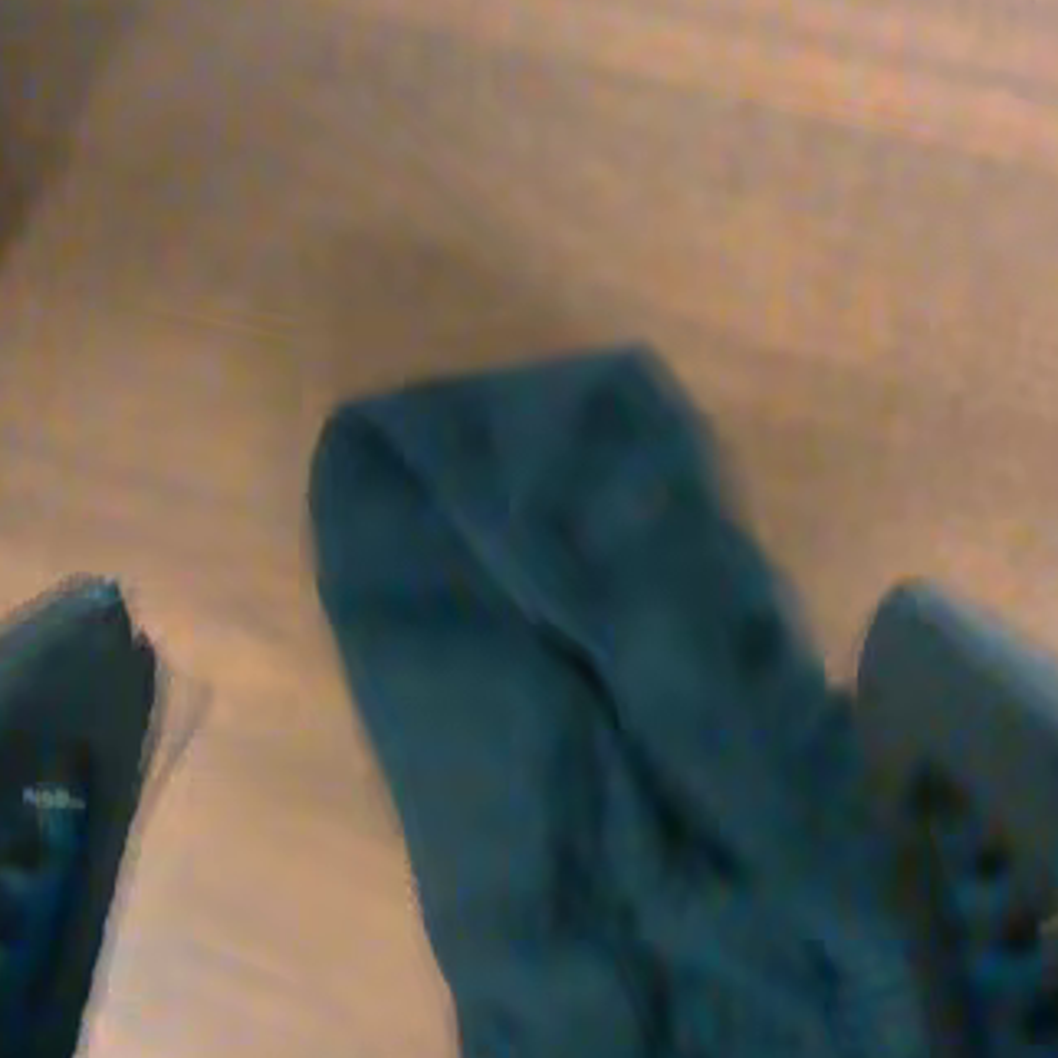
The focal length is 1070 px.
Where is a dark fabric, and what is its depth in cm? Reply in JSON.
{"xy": [609, 724], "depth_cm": 36.6}
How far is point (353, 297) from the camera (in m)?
0.452
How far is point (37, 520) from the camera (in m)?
0.425
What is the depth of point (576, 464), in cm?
39.1
